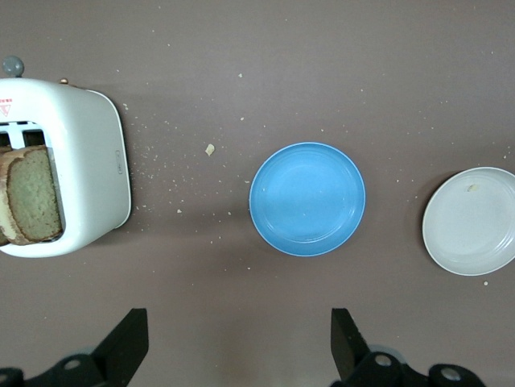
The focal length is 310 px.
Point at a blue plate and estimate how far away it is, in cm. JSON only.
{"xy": [306, 201], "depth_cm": 55.2}
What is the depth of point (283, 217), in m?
0.556
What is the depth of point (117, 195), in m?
0.486
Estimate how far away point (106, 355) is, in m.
0.113
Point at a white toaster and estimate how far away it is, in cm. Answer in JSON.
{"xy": [68, 118], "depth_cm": 37.8}
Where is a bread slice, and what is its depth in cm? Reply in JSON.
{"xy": [29, 211], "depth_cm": 35.7}
